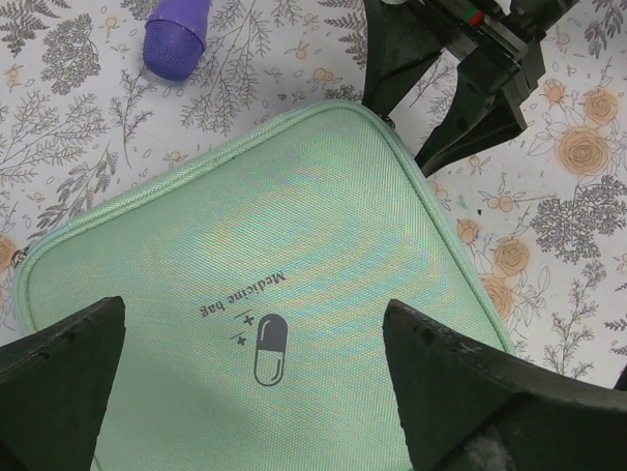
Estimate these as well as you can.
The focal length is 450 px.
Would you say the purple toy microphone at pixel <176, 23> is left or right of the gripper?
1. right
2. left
2. left
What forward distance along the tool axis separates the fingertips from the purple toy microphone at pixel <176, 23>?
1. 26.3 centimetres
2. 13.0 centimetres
1. 26.3 centimetres
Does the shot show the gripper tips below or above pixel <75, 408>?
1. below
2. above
2. above
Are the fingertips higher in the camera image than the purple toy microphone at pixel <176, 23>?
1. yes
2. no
2. no
